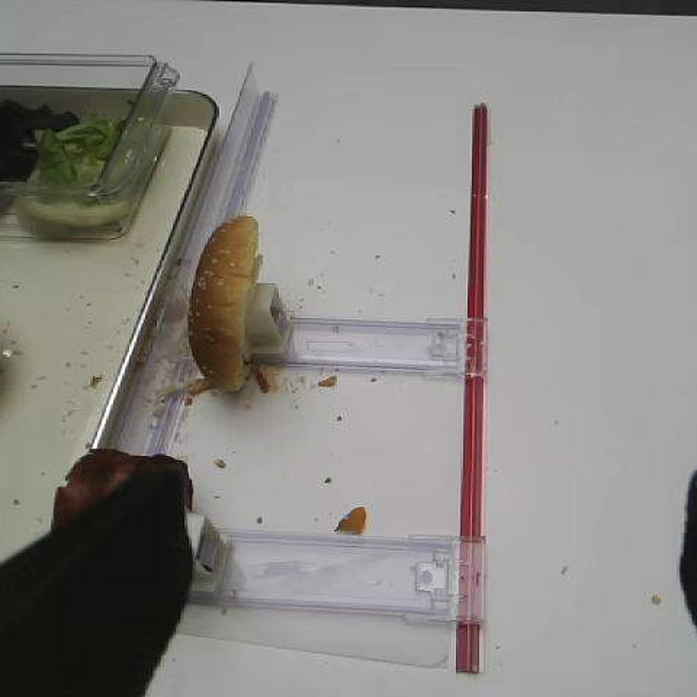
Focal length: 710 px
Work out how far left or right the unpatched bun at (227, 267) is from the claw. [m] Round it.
0.10 m left, approximately.
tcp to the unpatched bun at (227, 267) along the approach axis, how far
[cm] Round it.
Something like 23 cm.
